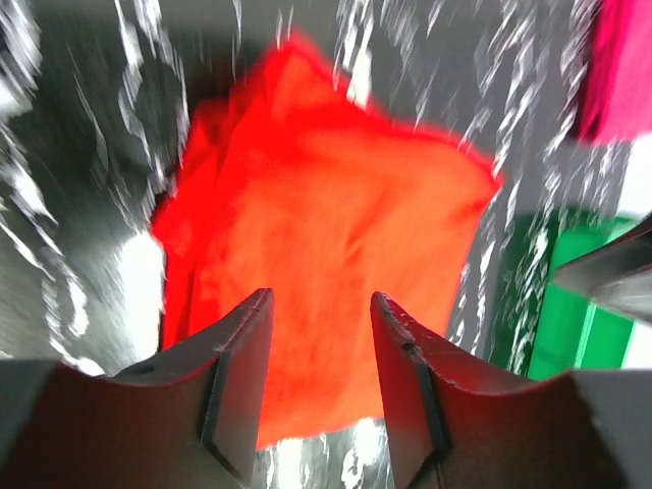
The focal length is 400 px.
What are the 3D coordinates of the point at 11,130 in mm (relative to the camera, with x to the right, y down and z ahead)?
(-129, -48, 160)

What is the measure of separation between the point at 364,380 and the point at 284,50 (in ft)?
0.73

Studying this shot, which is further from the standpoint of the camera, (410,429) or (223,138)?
(223,138)

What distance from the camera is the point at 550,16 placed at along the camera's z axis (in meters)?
0.38

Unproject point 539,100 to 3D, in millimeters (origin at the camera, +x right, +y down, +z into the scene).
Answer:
(218, -152, 405)

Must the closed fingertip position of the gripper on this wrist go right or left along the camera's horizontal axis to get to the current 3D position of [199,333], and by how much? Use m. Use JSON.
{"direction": "left", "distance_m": 0.030}

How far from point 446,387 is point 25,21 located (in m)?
0.20

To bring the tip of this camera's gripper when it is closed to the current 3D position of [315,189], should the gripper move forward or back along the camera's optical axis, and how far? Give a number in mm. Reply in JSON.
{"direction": "forward", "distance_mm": 72}

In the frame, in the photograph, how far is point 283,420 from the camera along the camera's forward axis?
0.26 metres

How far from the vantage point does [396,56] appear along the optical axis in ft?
0.90

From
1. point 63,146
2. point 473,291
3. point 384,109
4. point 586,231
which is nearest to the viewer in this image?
point 63,146

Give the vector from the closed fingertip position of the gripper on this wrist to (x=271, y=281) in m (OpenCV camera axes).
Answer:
(-0.030, 0.000, 0.081)

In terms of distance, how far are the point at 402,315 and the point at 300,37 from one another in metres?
0.18

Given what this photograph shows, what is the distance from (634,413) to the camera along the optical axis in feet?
0.10

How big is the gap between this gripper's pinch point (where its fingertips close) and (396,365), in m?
0.05

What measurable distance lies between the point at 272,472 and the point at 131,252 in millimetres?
212

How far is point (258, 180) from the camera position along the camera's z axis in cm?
20.3

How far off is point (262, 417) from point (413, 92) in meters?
0.25

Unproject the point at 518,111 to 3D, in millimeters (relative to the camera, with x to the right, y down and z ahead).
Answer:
(187, -134, 386)

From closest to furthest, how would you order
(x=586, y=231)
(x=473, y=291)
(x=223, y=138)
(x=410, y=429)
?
(x=410, y=429), (x=223, y=138), (x=473, y=291), (x=586, y=231)

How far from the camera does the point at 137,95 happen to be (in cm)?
18.4

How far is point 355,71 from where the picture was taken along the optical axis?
0.26m

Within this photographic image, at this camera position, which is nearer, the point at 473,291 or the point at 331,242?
the point at 331,242

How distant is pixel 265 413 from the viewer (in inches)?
9.91

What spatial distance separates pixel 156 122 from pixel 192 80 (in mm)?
28

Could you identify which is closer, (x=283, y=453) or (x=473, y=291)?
(x=283, y=453)

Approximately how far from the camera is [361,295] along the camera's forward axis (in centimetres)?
26.8
